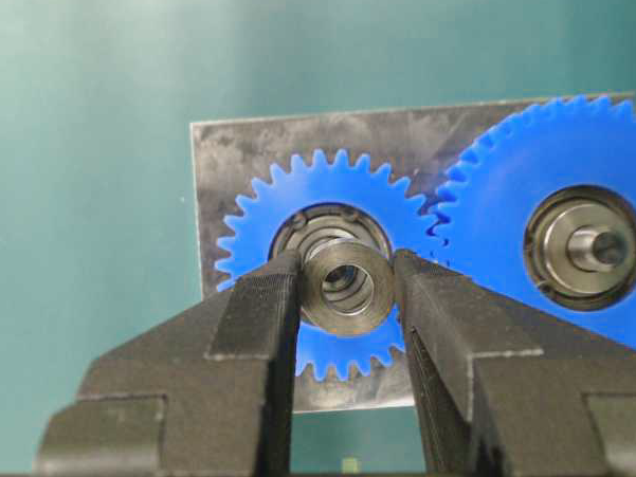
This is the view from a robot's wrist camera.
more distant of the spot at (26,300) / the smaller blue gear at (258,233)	The spot at (26,300)
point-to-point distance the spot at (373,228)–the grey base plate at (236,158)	0.060 m
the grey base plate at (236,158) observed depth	0.222 m
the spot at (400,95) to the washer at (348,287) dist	0.106 m
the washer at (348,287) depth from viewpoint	0.163 m
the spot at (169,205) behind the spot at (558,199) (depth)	0.062 m
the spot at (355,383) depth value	0.223 m
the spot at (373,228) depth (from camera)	0.186 m
